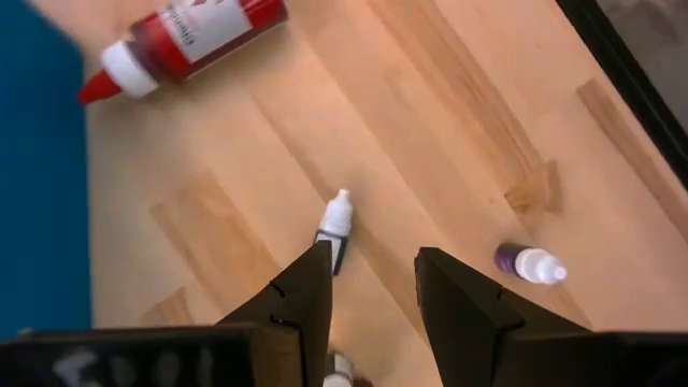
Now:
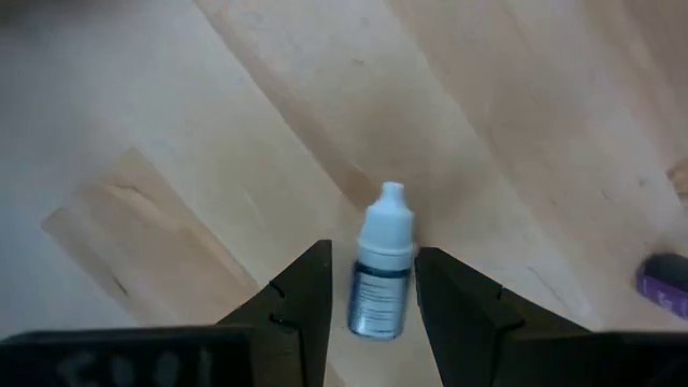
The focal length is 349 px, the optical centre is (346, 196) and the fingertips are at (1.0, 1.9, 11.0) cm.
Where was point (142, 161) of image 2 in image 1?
[212, 178]
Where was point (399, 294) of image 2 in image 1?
[339, 248]
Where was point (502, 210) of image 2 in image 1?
[411, 210]
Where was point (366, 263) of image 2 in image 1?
[324, 229]
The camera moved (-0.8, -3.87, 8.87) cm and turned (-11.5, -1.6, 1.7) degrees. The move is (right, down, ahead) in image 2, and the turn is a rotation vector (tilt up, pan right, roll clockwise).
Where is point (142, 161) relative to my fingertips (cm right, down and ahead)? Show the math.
Same point in image 1: (212, 178)
Lens distortion: small
Corrected for the turn = (212, 178) rotated by (11.5, 1.6, -1.7) degrees = (218, 111)
Shift in x = 218 − 142 = 76 px
Pixels from centre = 218 − 346 = -128 px
Depth = (focal length × move right − pixels from centre × move ahead) / shift = (349 × (-0.8) − (-128) × 8.87) / 76 = (-279.2 − (-1135.36)) / 76 = 856.16 / 76 = 11.3 cm
Right of the camera = (x − centre x) × depth / focal length = (142 − 346) × 11.3 / 349 = -6.6 cm
Down from the camera = (y − centre y) × depth / focal length = (161 − 196) × 11.3 / 349 = -1.1 cm
From the fingertips = (right, down, depth) − fingertips = (-6.6, -1.1, 11.3) − (1.0, 1.9, 11.0) = (-7.6, -3.0, 0.3) cm
Between the fingers? no
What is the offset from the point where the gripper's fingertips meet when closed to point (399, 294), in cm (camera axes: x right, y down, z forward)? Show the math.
Same point in image 1: (339, 248)
Lens distortion: small
Corrected for the turn = (339, 248) rotated by (11.5, 1.6, -1.7) degrees = (349, 178)
Shift in y = 178 − 294 = -116 px
Pixels from centre = 178 − 196 = -18 px
Depth = (focal length × move down − pixels from centre × move ahead) / shift = (349 × (-3.87) − (-18) × 8.87) / (-116) = (-1350.63 − (-159.66)) / (-116) = -1190.97 / (-116) = 10.3 cm
Right of the camera = (x − centre x) × depth / focal length = (399 − 346) × 10.3 / 349 = 1.6 cm
Down from the camera = (y − centre y) × depth / focal length = (294 − 196) × 10.3 / 349 = 2.9 cm
From the fingertips = (right, down, depth) − fingertips = (1.6, 2.9, 10.3) − (1.0, 1.9, 11.0) = (0.6, 1.0, -0.7) cm
Between the fingers? yes
